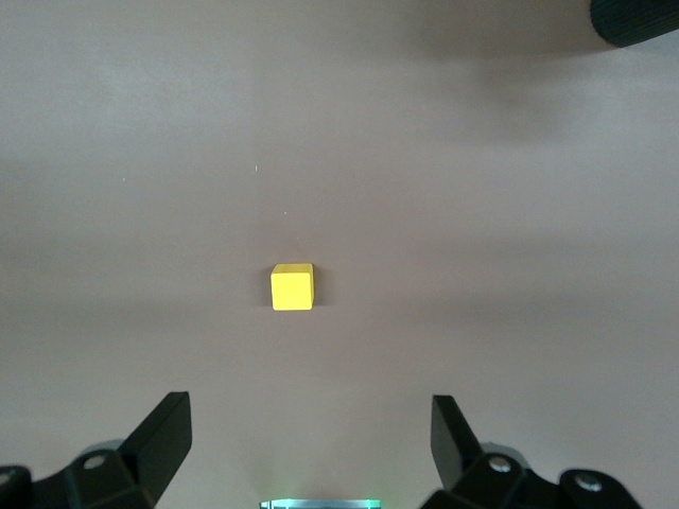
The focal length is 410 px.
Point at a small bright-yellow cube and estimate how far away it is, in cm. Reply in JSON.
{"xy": [291, 278], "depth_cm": 50.6}
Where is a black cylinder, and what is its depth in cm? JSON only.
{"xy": [626, 21], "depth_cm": 43.3}
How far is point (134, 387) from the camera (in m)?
0.60
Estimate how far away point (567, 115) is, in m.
0.51
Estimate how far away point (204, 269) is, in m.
0.56
